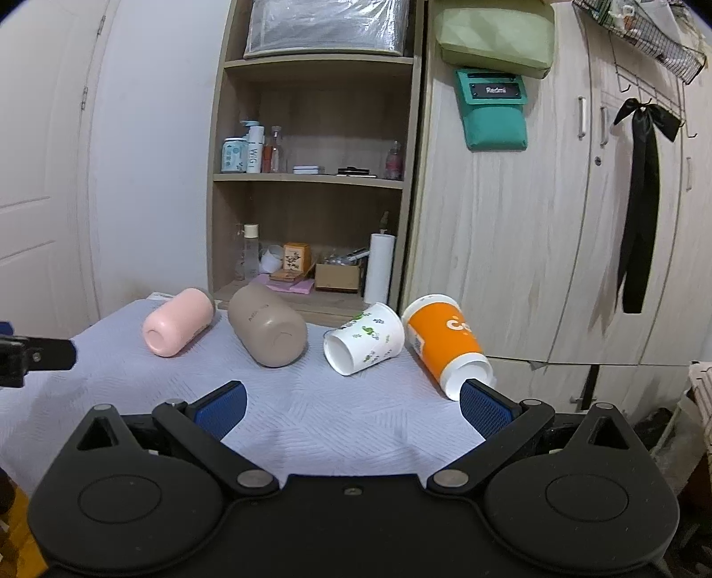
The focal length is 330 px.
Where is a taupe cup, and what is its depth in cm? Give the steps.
Pixel: (270, 330)
Edge pixels: (244, 347), (287, 304)
Apparent span = √((287 − 244)² + (347 − 304)²) = 61 px
Real span ≈ 7.1 cm
Distance = focal length × real span / apparent span = 330 × 7.1 / 61 = 38.4 cm
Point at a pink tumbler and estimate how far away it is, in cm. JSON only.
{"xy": [181, 318], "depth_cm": 37.5}
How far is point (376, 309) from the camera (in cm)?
40.7
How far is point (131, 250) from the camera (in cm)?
119.4
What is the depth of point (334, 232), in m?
1.019
